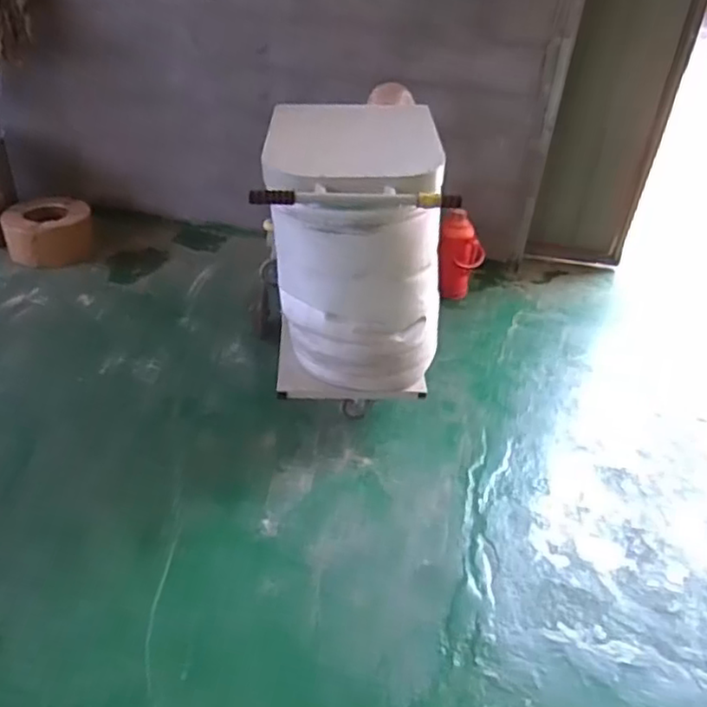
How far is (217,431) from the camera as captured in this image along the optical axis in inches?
83.35

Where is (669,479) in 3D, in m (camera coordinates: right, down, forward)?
(0.952, 0.380, 1.951)

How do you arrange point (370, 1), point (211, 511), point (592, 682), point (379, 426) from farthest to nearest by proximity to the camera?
point (370, 1), point (379, 426), point (211, 511), point (592, 682)

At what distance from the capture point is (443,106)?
2.54 m

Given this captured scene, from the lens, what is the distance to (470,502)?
1887 mm

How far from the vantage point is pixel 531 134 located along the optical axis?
8.311ft

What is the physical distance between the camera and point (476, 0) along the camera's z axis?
2318 mm

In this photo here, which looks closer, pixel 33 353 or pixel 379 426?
pixel 379 426

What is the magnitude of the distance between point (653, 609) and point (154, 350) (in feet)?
6.04

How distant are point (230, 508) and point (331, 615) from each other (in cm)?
43.5

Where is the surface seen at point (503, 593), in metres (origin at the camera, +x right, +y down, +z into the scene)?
(0.388, 0.618, 1.669)

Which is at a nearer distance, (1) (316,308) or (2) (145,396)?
(1) (316,308)

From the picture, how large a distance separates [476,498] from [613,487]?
42.9 centimetres

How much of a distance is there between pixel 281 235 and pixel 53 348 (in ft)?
3.79

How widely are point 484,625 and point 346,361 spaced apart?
0.80 metres

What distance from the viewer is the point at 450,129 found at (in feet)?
8.57

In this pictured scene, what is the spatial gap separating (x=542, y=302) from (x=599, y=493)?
987 millimetres

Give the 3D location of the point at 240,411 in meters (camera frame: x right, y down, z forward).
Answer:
(-0.380, 0.196, 2.173)

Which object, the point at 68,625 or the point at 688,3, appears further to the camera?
the point at 688,3

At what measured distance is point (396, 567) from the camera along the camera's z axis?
5.622 feet

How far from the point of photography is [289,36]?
8.173ft

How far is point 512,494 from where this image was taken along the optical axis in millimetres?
1921

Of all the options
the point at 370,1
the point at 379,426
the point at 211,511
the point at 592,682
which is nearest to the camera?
the point at 592,682
